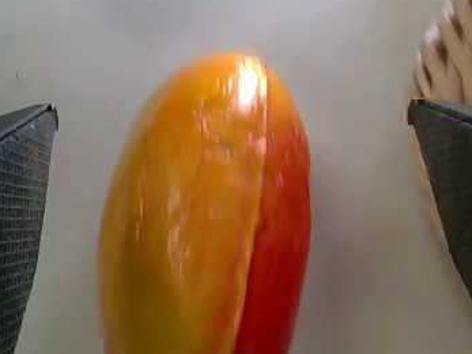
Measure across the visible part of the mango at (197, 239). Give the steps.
Physical size: about 5.0 cm
Opposite edges: (101, 239), (308, 239)
Size in pixels = 308 - 101 = 207 px
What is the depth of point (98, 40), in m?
0.224
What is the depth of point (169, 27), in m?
0.227
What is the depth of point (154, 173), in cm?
12.8
